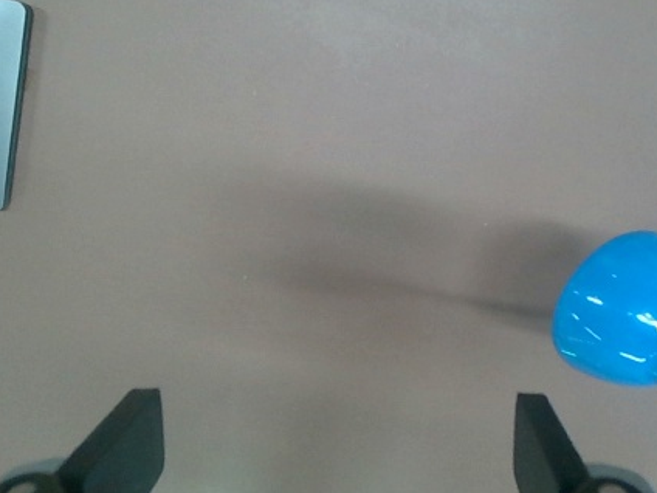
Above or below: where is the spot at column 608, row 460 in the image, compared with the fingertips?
below
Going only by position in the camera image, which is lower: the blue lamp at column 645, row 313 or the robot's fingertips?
the robot's fingertips
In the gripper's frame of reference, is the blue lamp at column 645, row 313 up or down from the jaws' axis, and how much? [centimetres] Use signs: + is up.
-4.6
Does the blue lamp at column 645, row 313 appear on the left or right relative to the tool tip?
right
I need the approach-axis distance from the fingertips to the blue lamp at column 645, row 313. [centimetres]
21.4
